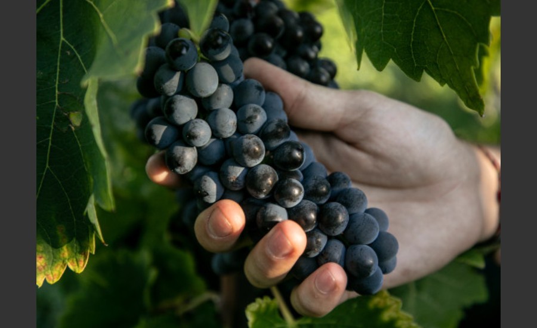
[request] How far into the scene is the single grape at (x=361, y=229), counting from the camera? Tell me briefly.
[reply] The estimated depth of the single grape at (x=361, y=229) from the camera is 33.2 cm.
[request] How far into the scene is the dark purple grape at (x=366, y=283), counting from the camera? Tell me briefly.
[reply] The estimated depth of the dark purple grape at (x=366, y=283) from the camera is 33.5 cm.
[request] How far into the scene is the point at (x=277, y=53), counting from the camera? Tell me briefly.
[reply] The estimated depth of the point at (x=277, y=53) from the camera is 37.9 cm.
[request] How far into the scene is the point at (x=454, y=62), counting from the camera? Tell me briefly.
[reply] The estimated depth of the point at (x=454, y=62) from the camera is 32.9 cm.
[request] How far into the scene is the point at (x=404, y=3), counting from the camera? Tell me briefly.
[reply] The estimated depth of the point at (x=404, y=3) from the camera is 33.5 cm.
